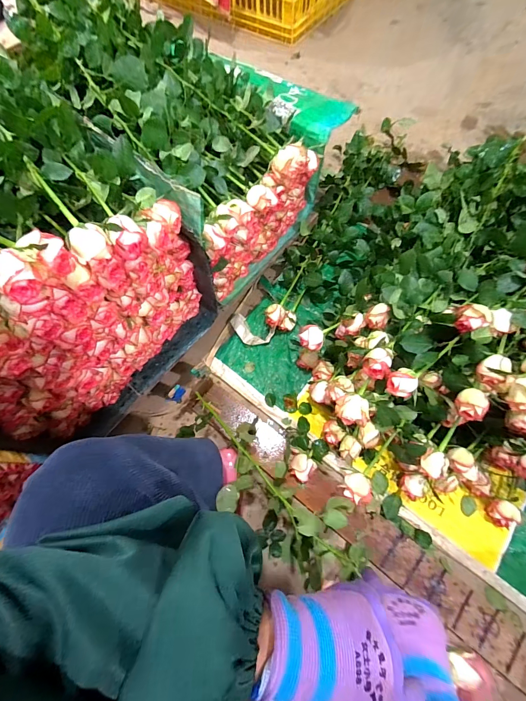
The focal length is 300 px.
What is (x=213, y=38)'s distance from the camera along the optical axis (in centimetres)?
129.9

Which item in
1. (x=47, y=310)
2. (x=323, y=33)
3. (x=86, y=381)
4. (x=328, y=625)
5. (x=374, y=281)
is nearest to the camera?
(x=328, y=625)

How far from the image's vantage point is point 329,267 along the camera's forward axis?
2.782 feet

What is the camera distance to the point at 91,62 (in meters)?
0.520

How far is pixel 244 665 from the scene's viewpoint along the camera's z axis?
19.9 cm

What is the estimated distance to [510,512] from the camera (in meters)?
0.584

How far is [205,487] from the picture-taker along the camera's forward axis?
48.4cm

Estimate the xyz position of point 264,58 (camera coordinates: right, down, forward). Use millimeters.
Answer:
(8, -1215, 1267)

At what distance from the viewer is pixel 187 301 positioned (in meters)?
0.637

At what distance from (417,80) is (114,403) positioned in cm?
160.6

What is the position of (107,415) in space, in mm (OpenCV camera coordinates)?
(-329, 138, 642)

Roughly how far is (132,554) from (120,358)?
0.384 m

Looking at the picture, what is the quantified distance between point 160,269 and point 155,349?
0.712 ft

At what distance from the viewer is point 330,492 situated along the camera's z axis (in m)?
0.629

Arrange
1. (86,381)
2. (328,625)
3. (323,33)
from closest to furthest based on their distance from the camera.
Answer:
(328,625) → (86,381) → (323,33)

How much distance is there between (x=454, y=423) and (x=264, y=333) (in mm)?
456

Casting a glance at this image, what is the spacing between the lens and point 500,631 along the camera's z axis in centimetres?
54.4

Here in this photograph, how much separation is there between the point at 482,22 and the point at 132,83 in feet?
5.916

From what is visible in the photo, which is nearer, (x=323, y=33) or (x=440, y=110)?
(x=440, y=110)

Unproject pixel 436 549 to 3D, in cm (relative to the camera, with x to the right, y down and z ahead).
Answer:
(34.0, 39.2, 59.9)

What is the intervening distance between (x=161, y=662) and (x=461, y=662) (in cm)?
46.0

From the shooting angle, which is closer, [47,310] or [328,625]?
[328,625]
